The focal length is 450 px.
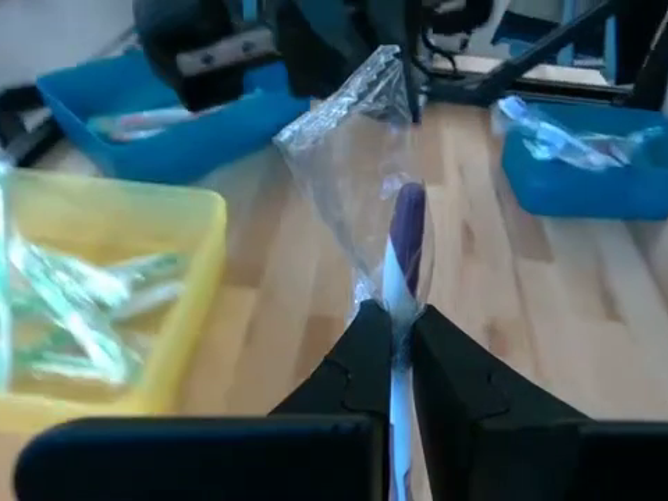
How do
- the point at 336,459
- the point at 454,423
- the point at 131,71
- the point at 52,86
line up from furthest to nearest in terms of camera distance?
the point at 131,71 > the point at 52,86 > the point at 454,423 > the point at 336,459

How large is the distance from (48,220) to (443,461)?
43.7cm

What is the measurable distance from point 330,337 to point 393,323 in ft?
0.87

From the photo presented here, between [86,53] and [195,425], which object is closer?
[195,425]

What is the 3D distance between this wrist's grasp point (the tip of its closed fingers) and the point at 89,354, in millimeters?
250

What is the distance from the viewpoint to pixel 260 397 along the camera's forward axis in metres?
0.32

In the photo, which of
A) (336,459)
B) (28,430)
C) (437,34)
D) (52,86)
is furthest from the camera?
(52,86)

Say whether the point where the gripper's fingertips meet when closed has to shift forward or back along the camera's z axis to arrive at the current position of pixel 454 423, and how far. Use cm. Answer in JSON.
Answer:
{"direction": "back", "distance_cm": 4.7}

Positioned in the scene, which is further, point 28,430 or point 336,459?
point 28,430

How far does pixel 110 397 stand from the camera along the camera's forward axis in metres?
0.31

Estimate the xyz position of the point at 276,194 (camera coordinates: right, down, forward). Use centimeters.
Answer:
(-6.1, -6.0, 48.2)

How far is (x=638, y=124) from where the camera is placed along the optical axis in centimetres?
50.8

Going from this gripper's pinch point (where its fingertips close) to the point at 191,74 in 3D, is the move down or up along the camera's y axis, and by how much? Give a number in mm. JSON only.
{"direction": "up", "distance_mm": 106}

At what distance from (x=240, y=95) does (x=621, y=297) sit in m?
0.36

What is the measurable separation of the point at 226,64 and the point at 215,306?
20.5 cm

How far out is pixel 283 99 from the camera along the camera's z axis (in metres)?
0.52

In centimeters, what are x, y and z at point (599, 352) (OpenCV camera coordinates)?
(21.3, 8.2, 34.7)

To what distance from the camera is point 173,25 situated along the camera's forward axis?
20.7 cm

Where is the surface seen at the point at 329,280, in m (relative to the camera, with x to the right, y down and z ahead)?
(-0.004, 0.026, 0.396)

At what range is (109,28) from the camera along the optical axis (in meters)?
3.08

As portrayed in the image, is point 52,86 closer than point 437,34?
No

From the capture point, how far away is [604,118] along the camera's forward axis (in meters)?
0.51

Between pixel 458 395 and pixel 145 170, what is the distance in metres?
0.44

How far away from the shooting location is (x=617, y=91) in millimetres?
641

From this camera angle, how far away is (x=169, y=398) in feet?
1.00

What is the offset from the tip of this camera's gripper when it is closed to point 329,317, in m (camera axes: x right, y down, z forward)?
(-0.019, 0.035, 0.258)

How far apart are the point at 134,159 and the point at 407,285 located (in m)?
0.40
